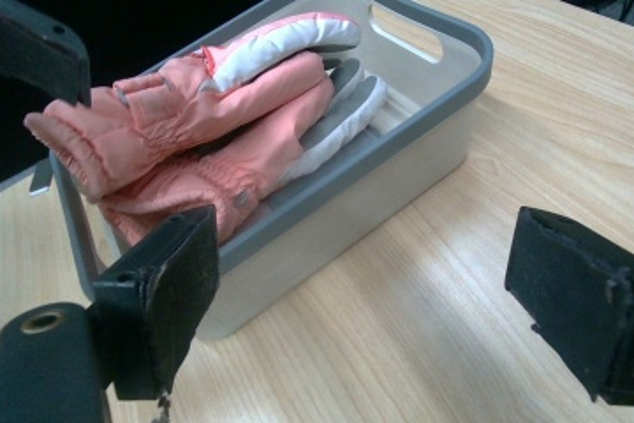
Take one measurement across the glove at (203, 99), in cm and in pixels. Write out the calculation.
Physical size: about 5.0 cm
Edge pixels: (183, 58), (221, 134)
Apparent size = sqrt((221 - 183)^2 + (134 - 58)^2) = 85 px
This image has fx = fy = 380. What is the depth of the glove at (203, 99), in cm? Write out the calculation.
Distance from the camera = focal length * physical size / apparent size = 380 * 5.0 / 85 = 22.4 cm
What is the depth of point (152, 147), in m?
0.21
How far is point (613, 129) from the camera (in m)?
0.27
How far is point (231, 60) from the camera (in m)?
0.22
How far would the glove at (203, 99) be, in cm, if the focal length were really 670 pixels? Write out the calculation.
Distance from the camera = focal length * physical size / apparent size = 670 * 5.0 / 85 = 39.4 cm
